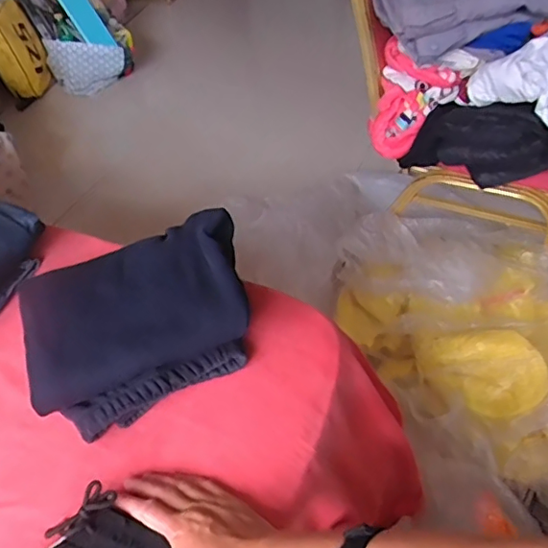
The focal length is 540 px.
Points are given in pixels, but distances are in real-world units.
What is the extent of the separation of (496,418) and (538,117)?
0.58 meters

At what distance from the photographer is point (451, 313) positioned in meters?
1.17

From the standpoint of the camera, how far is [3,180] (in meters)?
1.61

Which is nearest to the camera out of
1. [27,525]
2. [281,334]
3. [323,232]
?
[27,525]

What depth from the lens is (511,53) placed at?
3.060ft

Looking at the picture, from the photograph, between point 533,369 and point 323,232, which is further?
point 323,232

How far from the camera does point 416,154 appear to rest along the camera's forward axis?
3.792 feet

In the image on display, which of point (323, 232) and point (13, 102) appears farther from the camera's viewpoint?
point (13, 102)

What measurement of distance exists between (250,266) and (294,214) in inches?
6.86

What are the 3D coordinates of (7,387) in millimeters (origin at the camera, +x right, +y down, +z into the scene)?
(-305, 129, 625)

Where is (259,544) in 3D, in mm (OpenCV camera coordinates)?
(-12, 223, 454)

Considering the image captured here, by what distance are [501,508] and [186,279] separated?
0.72 meters

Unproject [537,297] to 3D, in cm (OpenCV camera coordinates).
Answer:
(60.3, 5.4, 123.8)

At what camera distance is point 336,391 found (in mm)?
632

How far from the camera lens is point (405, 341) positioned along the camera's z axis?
1205 millimetres

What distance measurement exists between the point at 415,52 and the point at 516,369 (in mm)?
642

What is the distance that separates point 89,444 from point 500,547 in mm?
407

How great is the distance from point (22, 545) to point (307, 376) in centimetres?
32.4

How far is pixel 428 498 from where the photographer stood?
981 mm

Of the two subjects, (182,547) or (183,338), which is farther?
(183,338)

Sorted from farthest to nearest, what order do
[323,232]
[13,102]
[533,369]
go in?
1. [13,102]
2. [323,232]
3. [533,369]

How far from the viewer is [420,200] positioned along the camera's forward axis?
1249mm

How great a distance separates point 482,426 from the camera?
42.53 inches
